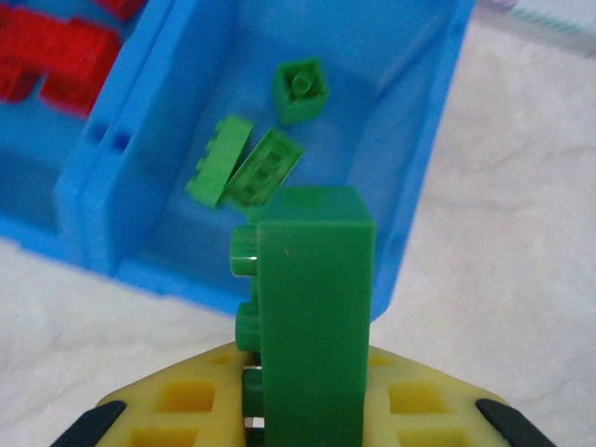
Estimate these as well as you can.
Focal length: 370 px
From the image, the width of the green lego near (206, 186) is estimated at 1.9 cm.
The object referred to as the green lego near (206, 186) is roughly 6.6 cm long.
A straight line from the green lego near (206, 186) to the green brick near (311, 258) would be 19.9 cm long.
